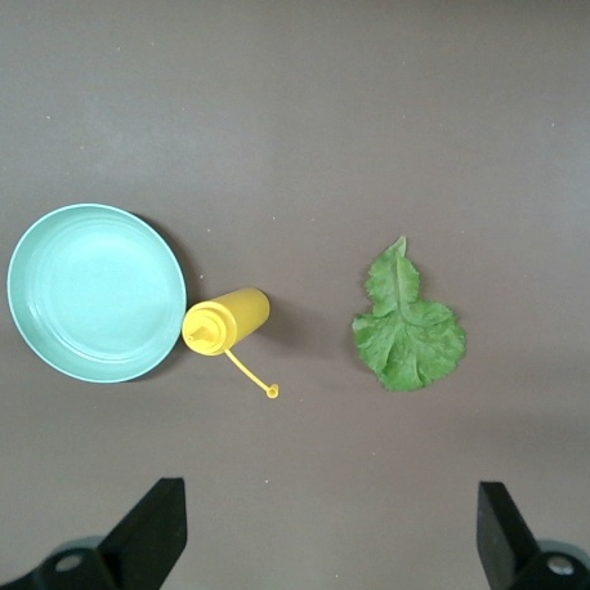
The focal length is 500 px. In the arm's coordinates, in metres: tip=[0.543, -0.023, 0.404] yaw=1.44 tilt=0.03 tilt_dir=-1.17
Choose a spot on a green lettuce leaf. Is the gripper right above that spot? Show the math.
Green lettuce leaf: pixel (410, 340)
Going straight down, the gripper lands at: (365, 317)
Error right in the image ≈ 0.049 m
Error up in the image ≈ -0.026 m
Image right, in the arm's axes = (cos(yaw), sin(yaw)) = (cos(1.44), sin(1.44)) = (0.130, 0.991)
Image up, in the arm's axes = (-sin(yaw), cos(yaw)) = (-0.991, 0.130)
Move = error right × image right + error up × image up = 0.049 × (0.130, 0.991) + (-0.026) × (-0.991, 0.130) = (0.032, 0.045) m
Goal = tip + move = (0.543, -0.023) + (0.032, 0.045) = (0.575, 0.022) m
Distance to move = √(0.032² + 0.045²) = 0.055 m
Lined up (within 0.02 m)? 0.055 ≥ 0.02, so no
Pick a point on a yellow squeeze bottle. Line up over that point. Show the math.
Yellow squeeze bottle: pixel (218, 322)
Going straight down, the gripper lands at: (365, 317)
Error right in the image ≈ -0.120 m
Error up in the image ≈ 0.018 m
Image right, in the arm's axes = (cos(yaw), sin(yaw)) = (cos(1.44), sin(1.44)) = (0.130, 0.991)
Image up, in the arm's axes = (-sin(yaw), cos(yaw)) = (-0.991, 0.130)
Move = error right × image right + error up × image up = -0.120 × (0.130, 0.991) + 0.018 × (-0.991, 0.130) = (-0.033, -0.117) m
Goal = tip + move = (0.543, -0.023) + (-0.033, -0.117) = (0.510, -0.140) m
Distance to move = √((-0.033)² + (-0.117)²) = 0.122 m
Lined up already (within 0.02 m)? 0.122 ≥ 0.02, so no
